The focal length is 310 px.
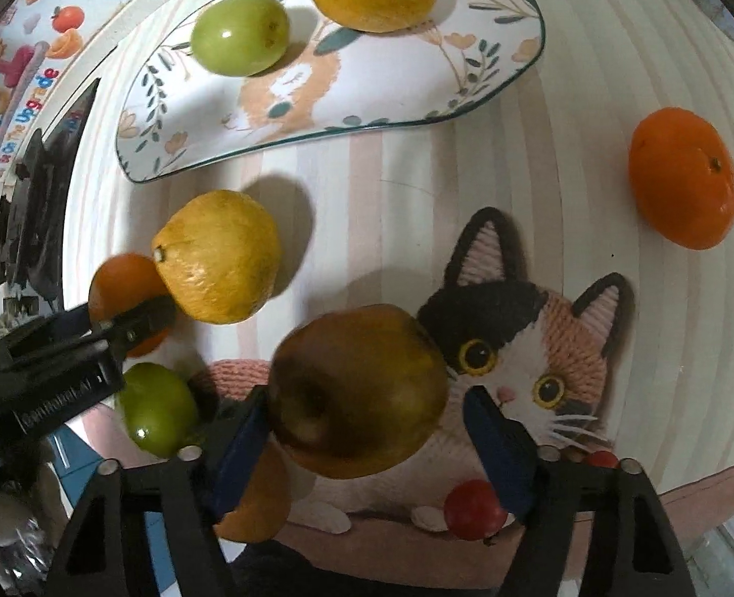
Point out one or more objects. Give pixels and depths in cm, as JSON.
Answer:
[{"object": "loose yellow citrus", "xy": [216, 255], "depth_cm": 10.4}, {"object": "orange-yellow fruit", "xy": [259, 501], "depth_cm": 11.4}, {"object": "small red fruit", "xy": [471, 509], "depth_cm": 11.0}, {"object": "brown-green apple", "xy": [358, 389], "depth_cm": 8.6}, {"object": "cat-patterned mat", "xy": [522, 349], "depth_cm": 12.2}]

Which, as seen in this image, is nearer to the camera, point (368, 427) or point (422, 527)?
point (368, 427)

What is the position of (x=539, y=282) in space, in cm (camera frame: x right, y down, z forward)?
(7.3, -0.7, 11.9)

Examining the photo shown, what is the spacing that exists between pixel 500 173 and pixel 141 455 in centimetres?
33.9

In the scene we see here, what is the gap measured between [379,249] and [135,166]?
0.172 metres

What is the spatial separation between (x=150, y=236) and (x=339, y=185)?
0.474ft

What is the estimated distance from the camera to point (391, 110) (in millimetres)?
114

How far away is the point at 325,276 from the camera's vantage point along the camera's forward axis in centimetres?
14.4

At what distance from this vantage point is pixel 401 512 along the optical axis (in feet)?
0.460

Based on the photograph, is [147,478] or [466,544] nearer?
[147,478]

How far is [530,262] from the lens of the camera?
0.120m

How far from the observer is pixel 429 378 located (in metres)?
0.095

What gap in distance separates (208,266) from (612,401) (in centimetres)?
18.7

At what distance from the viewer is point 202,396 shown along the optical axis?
17.1cm

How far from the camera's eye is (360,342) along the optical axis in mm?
93

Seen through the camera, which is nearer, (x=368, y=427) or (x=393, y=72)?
(x=368, y=427)

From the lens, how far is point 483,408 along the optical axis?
0.090 meters

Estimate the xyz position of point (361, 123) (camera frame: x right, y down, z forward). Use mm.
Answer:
(-2, -68, 108)
